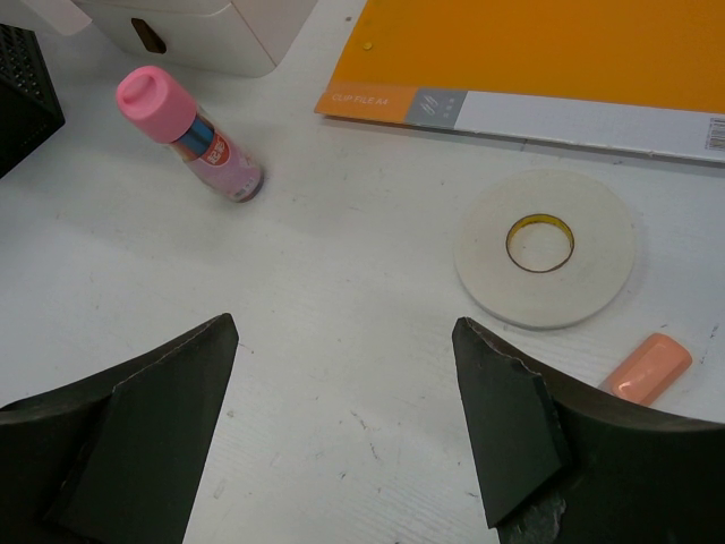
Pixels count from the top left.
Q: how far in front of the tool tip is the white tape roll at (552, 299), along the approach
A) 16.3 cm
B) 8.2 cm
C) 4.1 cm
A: B
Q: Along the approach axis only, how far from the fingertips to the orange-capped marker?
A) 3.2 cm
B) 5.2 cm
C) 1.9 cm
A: A
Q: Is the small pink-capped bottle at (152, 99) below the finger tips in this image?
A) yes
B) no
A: B
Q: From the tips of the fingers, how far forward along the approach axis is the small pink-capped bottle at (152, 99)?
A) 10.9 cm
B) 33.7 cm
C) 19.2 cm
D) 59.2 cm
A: C
